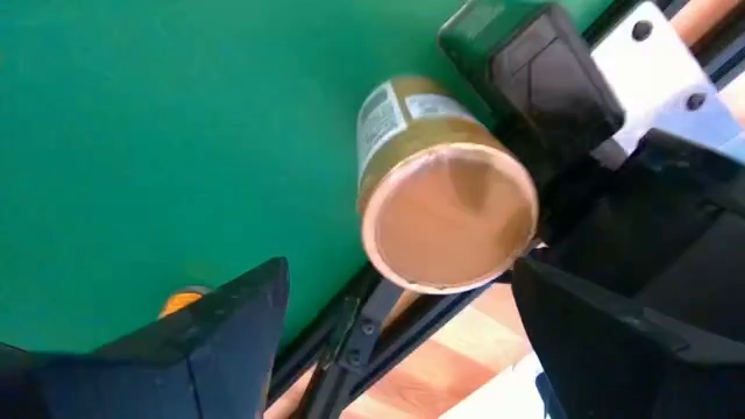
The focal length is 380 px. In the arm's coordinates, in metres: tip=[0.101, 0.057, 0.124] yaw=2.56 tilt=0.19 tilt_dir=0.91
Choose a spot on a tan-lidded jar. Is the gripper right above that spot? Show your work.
Tan-lidded jar: at (448, 199)
Going straight down, the gripper lands at: (404, 243)
Offset right in the picture ≈ 0.013 m
Offset up in the picture ≈ 0.015 m
Picture right, in the arm's axes = (cos(yaw), sin(yaw)) = (cos(2.56), sin(2.56)) = (-0.836, 0.549)
Picture up, in the arm's axes = (-sin(yaw), cos(yaw)) = (-0.549, -0.836)
Move = offset right × picture right + offset up × picture up = 0.013 × (-0.836, 0.549) + 0.015 × (-0.549, -0.836) = (-0.019, -0.005) m
Target = tip + move = (0.101, 0.057) + (-0.019, -0.005) = (0.082, 0.052) m
Length of the move = √((-0.019)² + (-0.005)²) = 0.01965 m
Lined up (within 0.02 m)? 0.01965 < 0.02, so yes
